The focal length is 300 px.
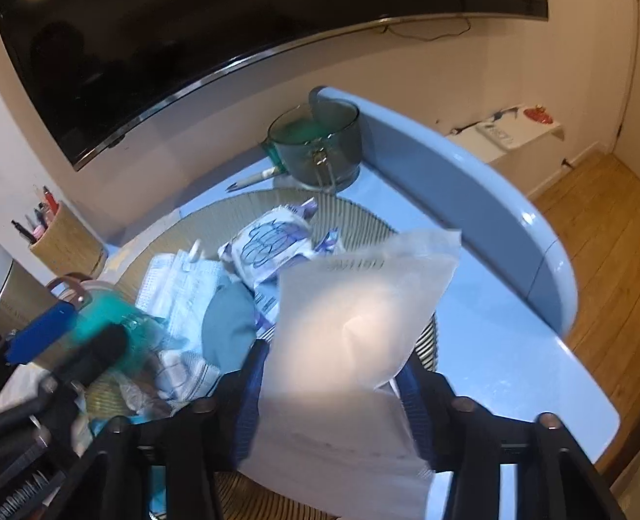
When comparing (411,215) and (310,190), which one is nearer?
(310,190)

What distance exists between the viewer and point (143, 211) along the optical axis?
445 millimetres

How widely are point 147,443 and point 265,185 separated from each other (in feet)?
1.21

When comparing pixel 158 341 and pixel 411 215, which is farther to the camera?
pixel 411 215

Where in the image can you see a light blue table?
[497, 344]

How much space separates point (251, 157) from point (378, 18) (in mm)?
291

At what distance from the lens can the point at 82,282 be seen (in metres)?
0.24

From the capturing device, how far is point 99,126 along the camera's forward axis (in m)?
0.25

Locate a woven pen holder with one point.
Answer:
(68, 240)

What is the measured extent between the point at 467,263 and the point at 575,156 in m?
1.99

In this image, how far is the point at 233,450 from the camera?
63 mm

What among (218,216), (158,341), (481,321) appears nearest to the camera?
(158,341)

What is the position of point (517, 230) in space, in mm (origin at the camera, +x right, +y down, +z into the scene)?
(163, -26, 209)

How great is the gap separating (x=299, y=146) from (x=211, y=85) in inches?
8.37

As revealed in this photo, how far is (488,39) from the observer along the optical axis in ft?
1.68

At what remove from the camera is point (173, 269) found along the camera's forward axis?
202 millimetres

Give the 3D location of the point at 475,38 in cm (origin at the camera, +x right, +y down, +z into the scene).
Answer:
(36.5, -53.6, 49.9)

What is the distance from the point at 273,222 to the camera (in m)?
0.21

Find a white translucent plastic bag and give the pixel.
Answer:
(354, 309)

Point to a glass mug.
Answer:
(322,144)

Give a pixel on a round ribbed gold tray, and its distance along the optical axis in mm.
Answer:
[374,221], 227 mm

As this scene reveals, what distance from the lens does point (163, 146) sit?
395 mm
